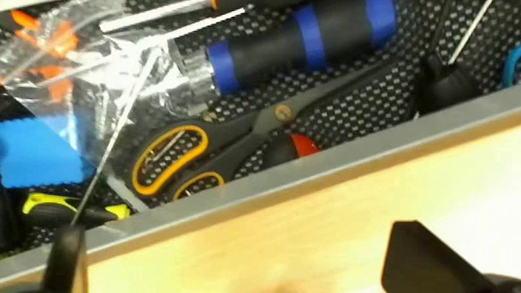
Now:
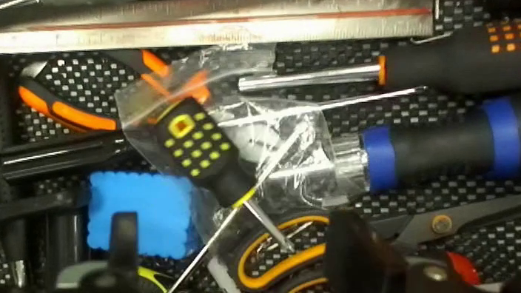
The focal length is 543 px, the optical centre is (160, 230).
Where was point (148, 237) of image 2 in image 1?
[52, 170]
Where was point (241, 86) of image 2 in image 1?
[103, 27]
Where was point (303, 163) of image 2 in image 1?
[164, 82]
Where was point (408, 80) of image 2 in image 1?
[234, 3]
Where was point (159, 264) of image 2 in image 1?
[68, 190]
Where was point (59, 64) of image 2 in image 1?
out of view
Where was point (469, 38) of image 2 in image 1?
out of view
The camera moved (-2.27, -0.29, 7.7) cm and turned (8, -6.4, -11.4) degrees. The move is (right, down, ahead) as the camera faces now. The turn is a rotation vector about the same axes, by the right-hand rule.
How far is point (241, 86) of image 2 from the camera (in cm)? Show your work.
Match in image 1: (103, 27)
Lens distortion: small
With the camera's turn undone = (103, 27) rotated by (-8, 6.4, 11.4) degrees = (197, 109)
Parallax in x = 197 - 241 = -44 px
Pixels from centre = 197 - 160 = 37 px
Depth = (focal length * move right - pixels from centre * move ahead) / parallax = (543 * (-2.27) - 37 * 7.7) / (-44) = (-1232.61 - 284.9) / (-44) = -1517.51 / (-44) = 34.5 cm
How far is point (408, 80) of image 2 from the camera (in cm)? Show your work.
Match in image 1: (234, 3)
Lens distortion: small
With the camera's turn undone = (234, 3) rotated by (-8, 6.4, 11.4) degrees = (328, 107)
Parallax in x = 328 - 408 = -80 px
Pixels from centre = 328 - 160 = 168 px
Depth = (focal length * move right - pixels from centre * move ahead) / parallax = (543 * (-2.27) - 168 * 7.7) / (-80) = (-1232.61 - 1293.6) / (-80) = -2526.21 / (-80) = 31.6 cm
